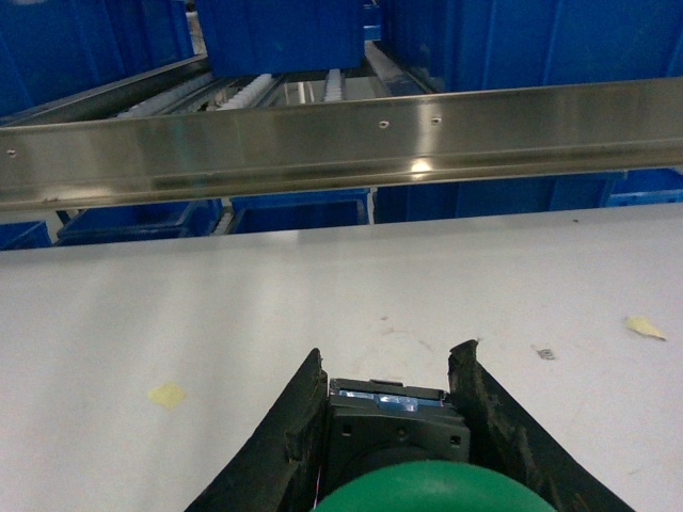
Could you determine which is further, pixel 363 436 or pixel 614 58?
pixel 614 58

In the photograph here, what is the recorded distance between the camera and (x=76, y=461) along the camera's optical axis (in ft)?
1.147

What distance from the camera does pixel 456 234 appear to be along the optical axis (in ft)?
1.821

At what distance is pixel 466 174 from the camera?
49.6cm

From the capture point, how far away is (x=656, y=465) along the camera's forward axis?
0.324m

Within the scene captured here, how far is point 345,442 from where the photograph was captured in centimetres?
8.2

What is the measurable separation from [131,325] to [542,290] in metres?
0.449

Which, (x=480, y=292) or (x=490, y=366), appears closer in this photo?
(x=490, y=366)

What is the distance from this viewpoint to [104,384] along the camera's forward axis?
406 millimetres

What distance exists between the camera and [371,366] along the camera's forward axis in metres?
0.406

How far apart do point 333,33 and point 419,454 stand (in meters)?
0.908

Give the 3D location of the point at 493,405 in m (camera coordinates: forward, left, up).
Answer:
(0.077, -0.026, -0.025)

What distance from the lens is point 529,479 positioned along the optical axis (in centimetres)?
6.4

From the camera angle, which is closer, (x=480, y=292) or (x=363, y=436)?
(x=363, y=436)

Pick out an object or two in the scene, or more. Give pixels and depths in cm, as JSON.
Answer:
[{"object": "green button", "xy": [435, 489], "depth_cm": 6.2}]

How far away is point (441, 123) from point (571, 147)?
156 mm

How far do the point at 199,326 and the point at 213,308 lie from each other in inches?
1.12

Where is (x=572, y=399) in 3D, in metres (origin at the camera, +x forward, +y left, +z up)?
(0.370, -0.192, -0.115)
